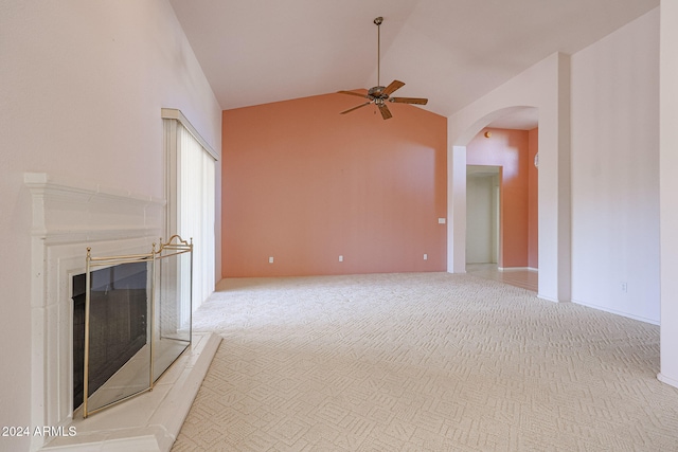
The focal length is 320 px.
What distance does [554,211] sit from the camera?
4477 millimetres

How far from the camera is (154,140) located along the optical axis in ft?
8.82

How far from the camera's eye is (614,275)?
3926 mm

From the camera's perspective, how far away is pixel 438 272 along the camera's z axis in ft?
23.0

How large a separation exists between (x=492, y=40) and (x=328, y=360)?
4724mm

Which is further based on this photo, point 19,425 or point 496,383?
point 496,383

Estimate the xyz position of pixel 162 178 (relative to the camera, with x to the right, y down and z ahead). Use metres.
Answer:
(-1.61, -0.44, 2.90)

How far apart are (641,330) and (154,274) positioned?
4.49 meters

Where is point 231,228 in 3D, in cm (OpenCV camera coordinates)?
(-213, 4, 628)

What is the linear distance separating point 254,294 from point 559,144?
4.90 metres

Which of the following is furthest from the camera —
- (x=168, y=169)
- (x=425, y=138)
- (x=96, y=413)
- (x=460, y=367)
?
(x=425, y=138)

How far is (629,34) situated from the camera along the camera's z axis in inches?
148

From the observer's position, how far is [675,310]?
2078 millimetres

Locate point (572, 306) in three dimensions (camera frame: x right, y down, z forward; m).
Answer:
(3.10, 1.07, 4.20)

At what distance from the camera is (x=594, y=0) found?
11.5ft

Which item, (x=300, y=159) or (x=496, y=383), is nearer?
(x=496, y=383)

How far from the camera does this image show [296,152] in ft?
21.4

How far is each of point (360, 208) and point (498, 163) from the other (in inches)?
142

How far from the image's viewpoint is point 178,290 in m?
2.52

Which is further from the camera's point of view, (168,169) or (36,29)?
(168,169)

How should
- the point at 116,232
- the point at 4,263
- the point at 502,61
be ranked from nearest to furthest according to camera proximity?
the point at 4,263
the point at 116,232
the point at 502,61

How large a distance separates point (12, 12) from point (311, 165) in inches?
214

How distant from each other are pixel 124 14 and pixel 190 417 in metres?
2.59
